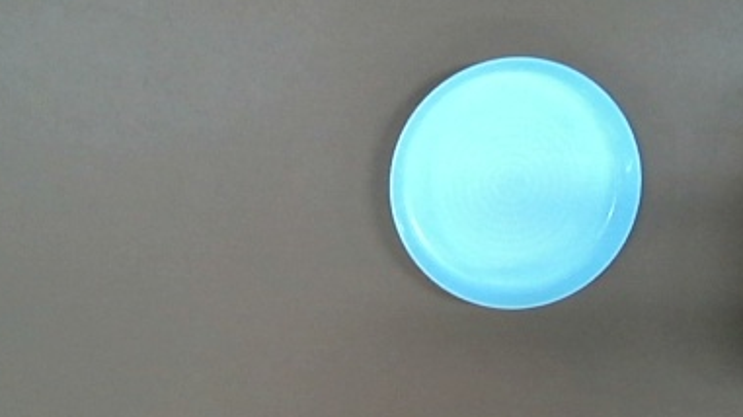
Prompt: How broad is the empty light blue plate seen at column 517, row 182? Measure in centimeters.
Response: 18.8 cm

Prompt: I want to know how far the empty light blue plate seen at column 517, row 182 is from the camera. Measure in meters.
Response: 0.569 m

